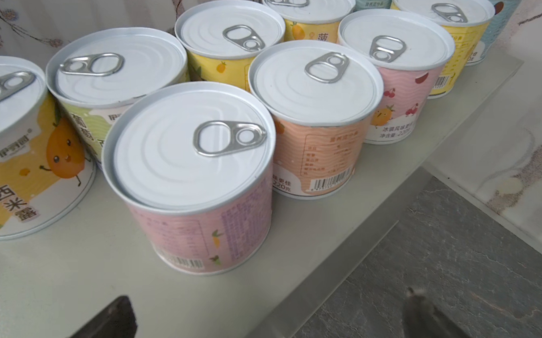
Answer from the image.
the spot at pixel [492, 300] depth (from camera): 486 mm
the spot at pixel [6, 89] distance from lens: 138 mm
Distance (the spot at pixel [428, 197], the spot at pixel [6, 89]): 679 mm
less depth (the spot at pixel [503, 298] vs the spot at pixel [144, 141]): The spot at pixel [144, 141]
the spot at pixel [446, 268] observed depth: 515 mm
